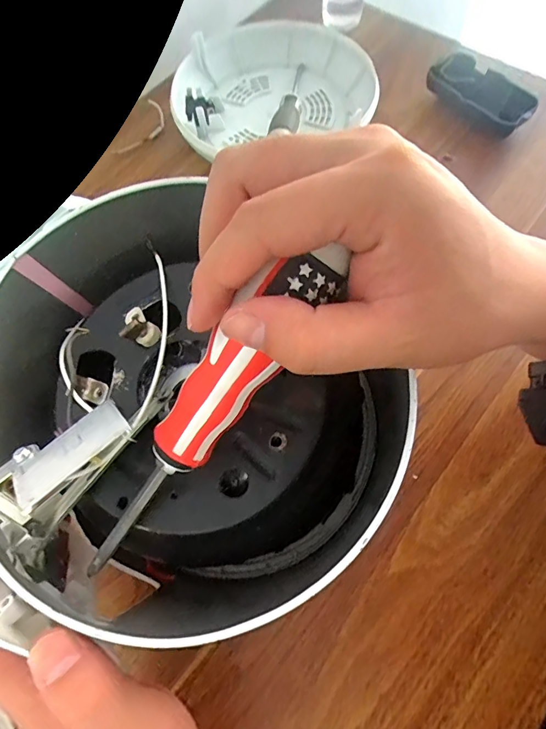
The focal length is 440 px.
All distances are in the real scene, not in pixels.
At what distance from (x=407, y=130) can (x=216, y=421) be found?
0.453 metres

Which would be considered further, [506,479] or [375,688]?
[506,479]

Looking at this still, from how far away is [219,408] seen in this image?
6.83 inches

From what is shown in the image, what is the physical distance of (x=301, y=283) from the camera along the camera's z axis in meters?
0.151

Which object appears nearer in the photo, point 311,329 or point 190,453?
point 311,329

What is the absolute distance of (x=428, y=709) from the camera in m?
0.261

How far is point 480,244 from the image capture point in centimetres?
13.9

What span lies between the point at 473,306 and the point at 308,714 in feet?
0.865

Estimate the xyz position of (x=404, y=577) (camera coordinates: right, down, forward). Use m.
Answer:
(0.087, 0.141, 0.290)

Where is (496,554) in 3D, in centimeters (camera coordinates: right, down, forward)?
(15.0, 12.7, 29.2)

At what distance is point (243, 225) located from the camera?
0.136 meters

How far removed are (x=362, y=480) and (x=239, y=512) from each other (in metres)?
0.121

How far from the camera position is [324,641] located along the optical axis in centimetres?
27.9

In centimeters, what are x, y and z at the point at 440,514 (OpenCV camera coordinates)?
(11.6, 10.4, 30.3)

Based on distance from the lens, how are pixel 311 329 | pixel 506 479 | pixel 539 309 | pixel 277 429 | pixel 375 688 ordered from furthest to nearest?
1. pixel 506 479
2. pixel 375 688
3. pixel 277 429
4. pixel 539 309
5. pixel 311 329

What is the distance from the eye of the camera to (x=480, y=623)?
0.277 meters

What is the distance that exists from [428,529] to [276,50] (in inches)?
20.93

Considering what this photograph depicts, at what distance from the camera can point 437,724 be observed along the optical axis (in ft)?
0.846

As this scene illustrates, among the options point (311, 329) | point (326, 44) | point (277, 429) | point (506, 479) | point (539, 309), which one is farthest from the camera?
point (326, 44)

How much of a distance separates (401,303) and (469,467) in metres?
0.219

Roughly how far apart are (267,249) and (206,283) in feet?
0.080

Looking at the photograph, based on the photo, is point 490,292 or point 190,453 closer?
point 490,292

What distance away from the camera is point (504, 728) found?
0.255 metres
